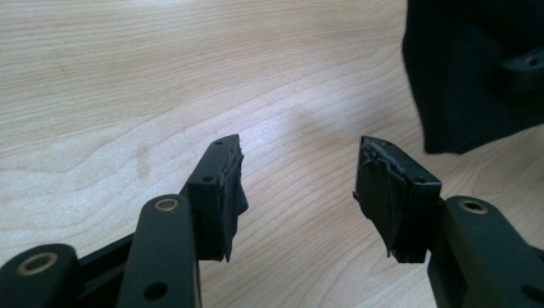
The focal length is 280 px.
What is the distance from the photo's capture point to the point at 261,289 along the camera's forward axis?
0.448 ft

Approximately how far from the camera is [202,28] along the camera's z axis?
0.565 ft

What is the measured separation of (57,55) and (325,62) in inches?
6.23

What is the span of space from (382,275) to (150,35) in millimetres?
193

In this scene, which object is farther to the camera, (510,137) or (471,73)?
(510,137)

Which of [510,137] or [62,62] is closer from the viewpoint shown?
[62,62]

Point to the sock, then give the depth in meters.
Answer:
[462, 77], 0.116 meters

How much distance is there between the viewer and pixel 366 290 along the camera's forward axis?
0.153m

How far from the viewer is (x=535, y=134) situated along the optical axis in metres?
0.251

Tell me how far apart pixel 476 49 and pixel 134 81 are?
0.537 feet

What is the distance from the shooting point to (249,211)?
0.147 metres

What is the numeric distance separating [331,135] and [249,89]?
6.0 cm

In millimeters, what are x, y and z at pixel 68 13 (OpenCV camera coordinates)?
(-109, -76, 149)

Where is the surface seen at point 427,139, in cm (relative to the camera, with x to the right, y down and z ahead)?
(6.8, -0.6, 11.9)

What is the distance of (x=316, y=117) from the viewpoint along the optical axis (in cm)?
17.9

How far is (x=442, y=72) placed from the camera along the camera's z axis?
116mm

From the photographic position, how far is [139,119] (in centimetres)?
14.3

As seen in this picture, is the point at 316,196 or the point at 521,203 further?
the point at 521,203
